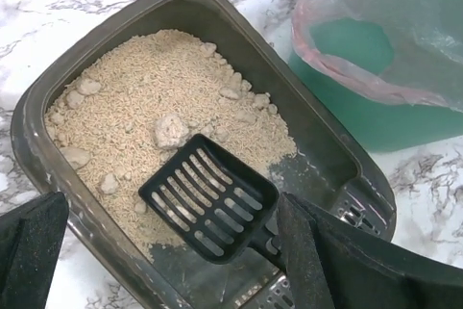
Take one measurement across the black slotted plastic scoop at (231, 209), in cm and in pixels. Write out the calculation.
Physical size ≈ 10.0 cm
Opposite edges: (193, 248), (264, 177)
Size in the image = √((264 − 193)² + (248 − 177)²) = 100 px
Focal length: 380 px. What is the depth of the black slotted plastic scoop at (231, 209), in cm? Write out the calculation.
Depth = focal length × physical size ÷ size in the image = 380 × 10.0 ÷ 100 = 38.0 cm
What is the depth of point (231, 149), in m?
0.42
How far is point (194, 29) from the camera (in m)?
0.43
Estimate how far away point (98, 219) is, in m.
0.30
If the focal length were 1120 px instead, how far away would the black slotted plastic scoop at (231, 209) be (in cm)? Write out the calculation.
Depth = focal length × physical size ÷ size in the image = 1120 × 10.0 ÷ 100 = 112.0 cm
